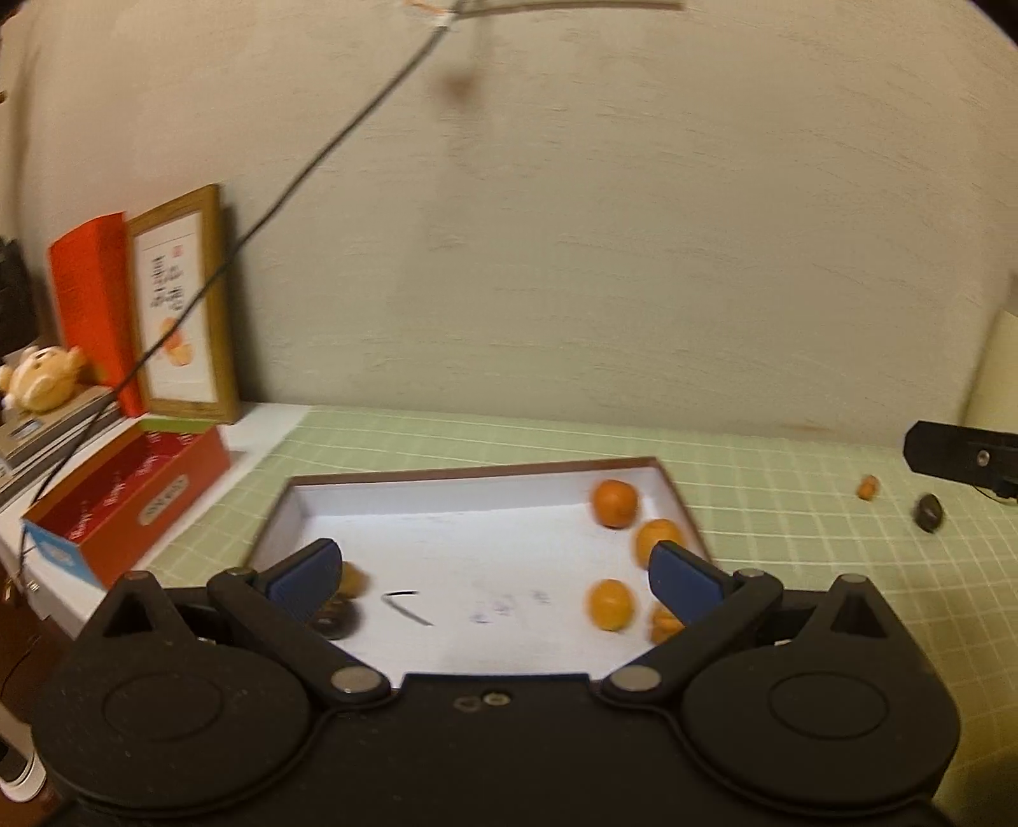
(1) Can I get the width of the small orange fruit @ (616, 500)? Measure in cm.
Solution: 3.8cm
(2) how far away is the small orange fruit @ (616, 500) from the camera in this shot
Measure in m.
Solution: 0.370m
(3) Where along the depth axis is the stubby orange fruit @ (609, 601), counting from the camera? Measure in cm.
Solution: 28.7cm
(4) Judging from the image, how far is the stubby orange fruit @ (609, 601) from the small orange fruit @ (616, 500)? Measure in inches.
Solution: 4.0in
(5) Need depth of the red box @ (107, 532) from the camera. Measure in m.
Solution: 0.319m
